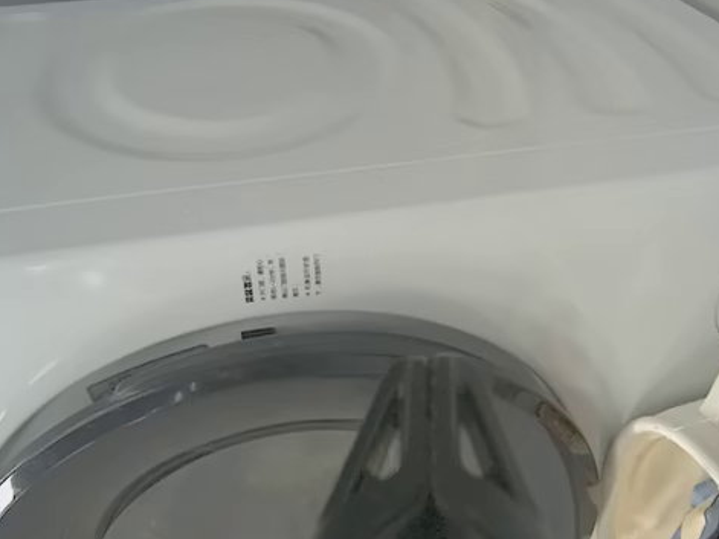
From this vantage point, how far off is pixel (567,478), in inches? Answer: approximately 22.9 inches
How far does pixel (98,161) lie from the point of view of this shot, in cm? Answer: approximately 46.7 centimetres
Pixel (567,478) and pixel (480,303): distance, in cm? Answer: approximately 18.0 centimetres
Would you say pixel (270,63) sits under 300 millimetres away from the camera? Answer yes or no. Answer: no
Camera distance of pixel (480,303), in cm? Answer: approximately 50.5 centimetres
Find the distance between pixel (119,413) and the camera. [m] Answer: approximately 0.459 metres
